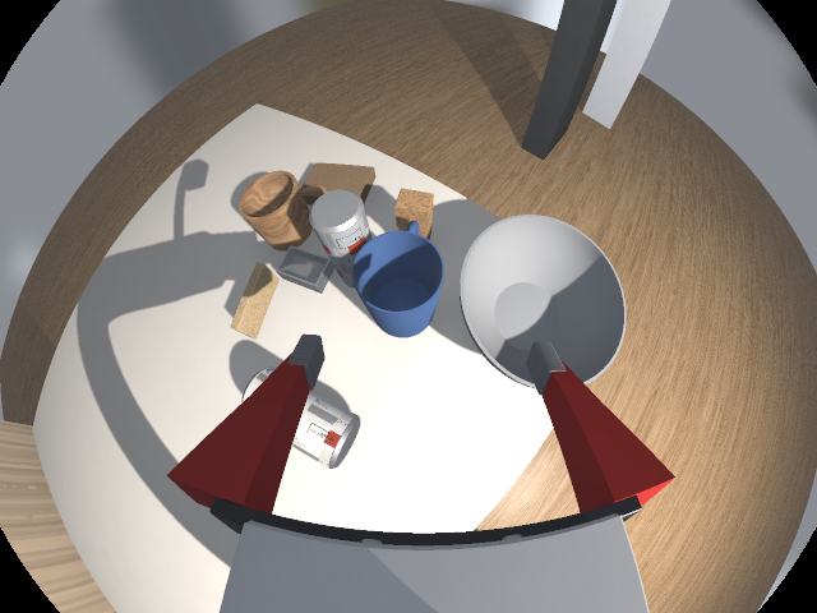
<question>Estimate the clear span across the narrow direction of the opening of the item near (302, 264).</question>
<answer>1.4 in</answer>
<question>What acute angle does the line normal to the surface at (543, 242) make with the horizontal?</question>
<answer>30°</answer>
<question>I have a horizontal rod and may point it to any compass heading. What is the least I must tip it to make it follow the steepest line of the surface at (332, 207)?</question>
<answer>0°</answer>
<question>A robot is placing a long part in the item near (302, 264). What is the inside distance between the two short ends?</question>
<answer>2.4 in</answer>
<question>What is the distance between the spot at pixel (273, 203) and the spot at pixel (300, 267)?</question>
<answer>4.5 in</answer>
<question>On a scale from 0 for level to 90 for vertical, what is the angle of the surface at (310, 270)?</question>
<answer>0°</answer>
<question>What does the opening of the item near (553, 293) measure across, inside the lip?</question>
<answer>7.6 in</answer>
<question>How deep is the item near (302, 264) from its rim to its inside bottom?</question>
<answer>0.8 in</answer>
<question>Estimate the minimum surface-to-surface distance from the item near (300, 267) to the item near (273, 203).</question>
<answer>0.3 in</answer>
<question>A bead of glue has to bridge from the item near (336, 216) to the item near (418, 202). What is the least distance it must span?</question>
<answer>1.5 in</answer>
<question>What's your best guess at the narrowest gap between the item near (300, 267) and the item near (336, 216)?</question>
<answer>0.3 in</answer>
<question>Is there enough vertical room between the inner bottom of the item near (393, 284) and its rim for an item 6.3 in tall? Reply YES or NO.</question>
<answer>NO</answer>
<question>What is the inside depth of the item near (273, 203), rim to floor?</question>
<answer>3.2 in</answer>
